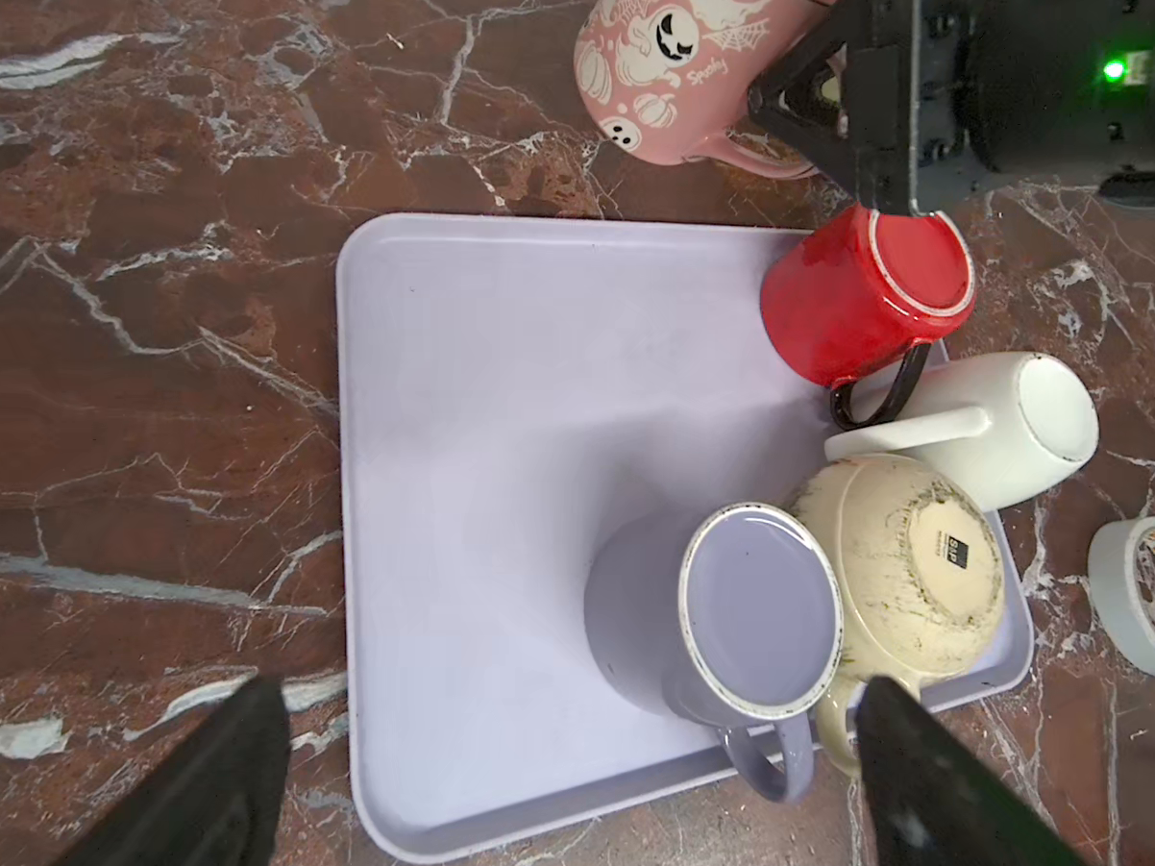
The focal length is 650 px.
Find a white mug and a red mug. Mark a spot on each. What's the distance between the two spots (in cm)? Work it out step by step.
White mug: at (997, 421), depth ≈ 31.2 cm
Red mug: at (869, 293), depth ≈ 33.6 cm
Difference across the image ≈ 7.9 cm
Depth difference = 33.6 - 31.2 = 2.4 cm
Straight-line distance = sqrt(difference across the image^2 + depth difference^2) = sqrt(7.9^2 + 2.4^2) = 8.3 cm
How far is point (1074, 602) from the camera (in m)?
0.418
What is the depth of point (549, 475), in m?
0.328
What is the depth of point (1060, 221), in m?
0.551
